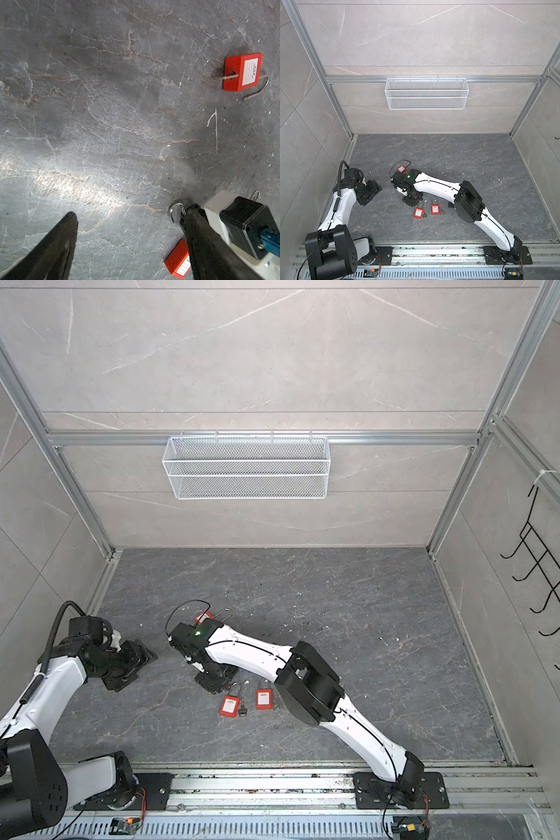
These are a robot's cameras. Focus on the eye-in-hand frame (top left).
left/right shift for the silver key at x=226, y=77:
Right: 112mm.
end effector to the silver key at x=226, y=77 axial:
125mm.
